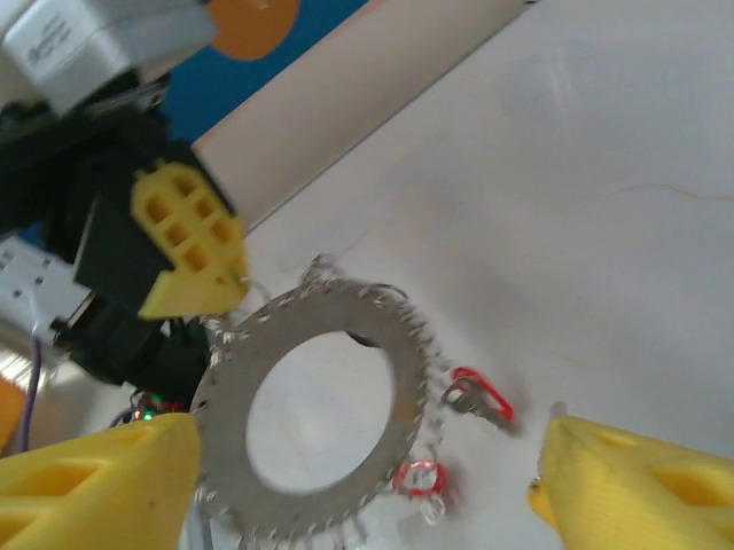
Which of the surface at (389, 182) and the surface at (280, 213) is at the front, depth-wise?
(A) the surface at (280, 213) (B) the surface at (389, 182)
Answer: (B) the surface at (389, 182)
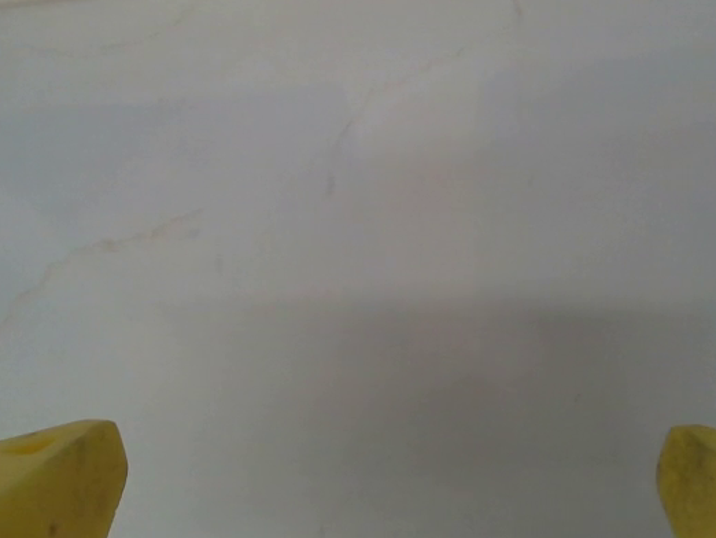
Which of the surface at (228, 395) and the surface at (248, 133) is at the front, depth-wise?
(A) the surface at (228, 395) (B) the surface at (248, 133)
Answer: (A) the surface at (228, 395)
